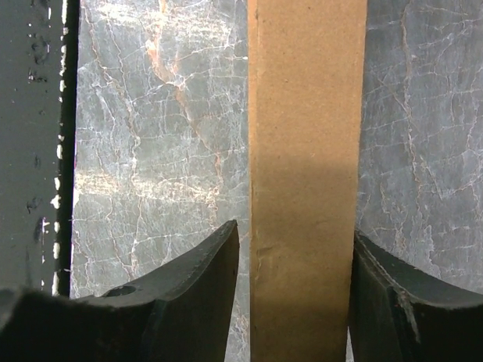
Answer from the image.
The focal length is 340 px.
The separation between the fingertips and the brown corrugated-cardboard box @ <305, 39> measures 0.08 m.
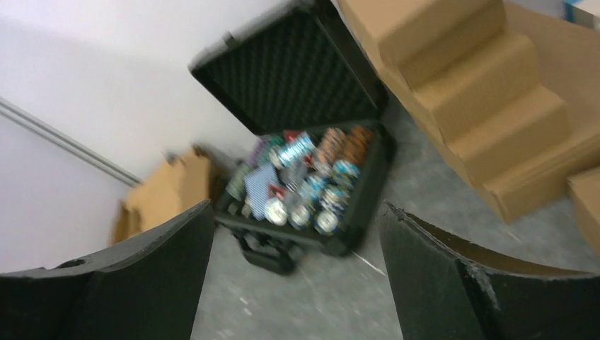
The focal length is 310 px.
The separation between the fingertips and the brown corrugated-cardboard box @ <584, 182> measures 0.27 m.
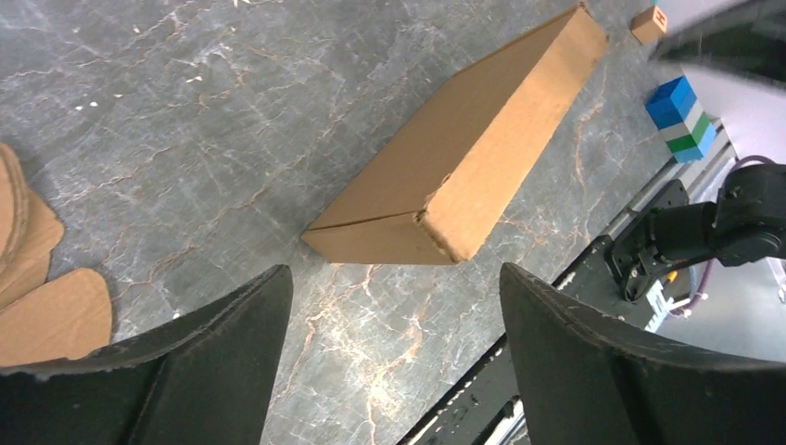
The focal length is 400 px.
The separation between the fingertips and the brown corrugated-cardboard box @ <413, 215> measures 0.03 m.
